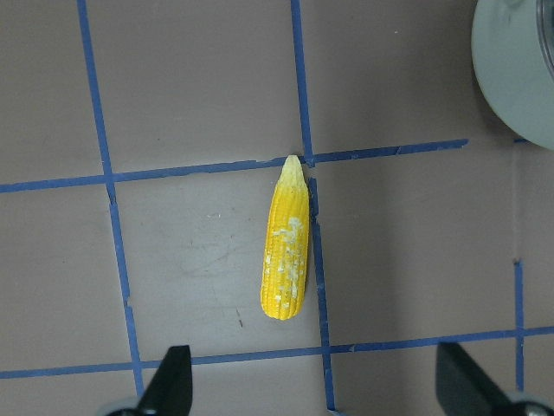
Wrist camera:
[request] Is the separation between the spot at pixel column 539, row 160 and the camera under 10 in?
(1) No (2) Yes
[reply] (1)
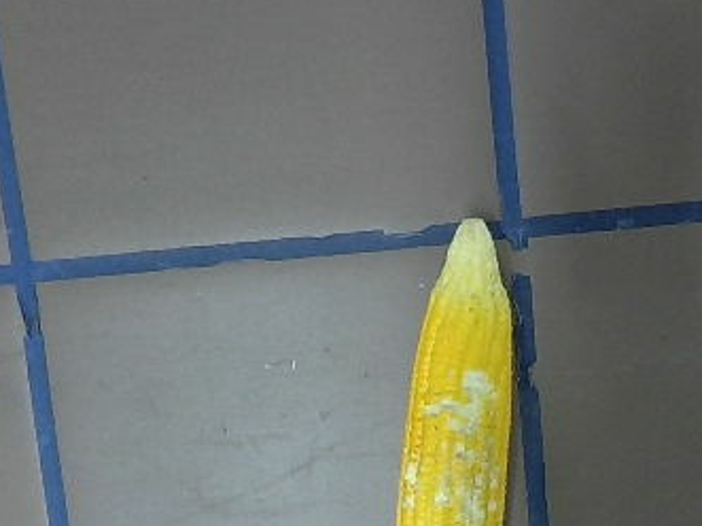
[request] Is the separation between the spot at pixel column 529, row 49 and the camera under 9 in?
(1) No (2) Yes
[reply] (1)
